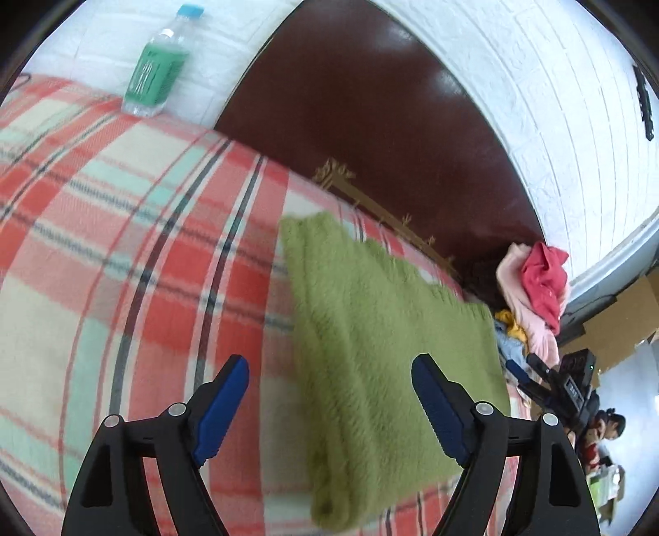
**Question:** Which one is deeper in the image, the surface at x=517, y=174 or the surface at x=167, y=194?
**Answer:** surface at x=517, y=174

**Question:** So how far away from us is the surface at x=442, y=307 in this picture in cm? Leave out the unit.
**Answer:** 27.0

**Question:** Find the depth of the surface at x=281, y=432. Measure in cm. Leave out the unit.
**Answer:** 14.3

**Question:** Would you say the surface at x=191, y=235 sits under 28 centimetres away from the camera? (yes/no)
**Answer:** yes

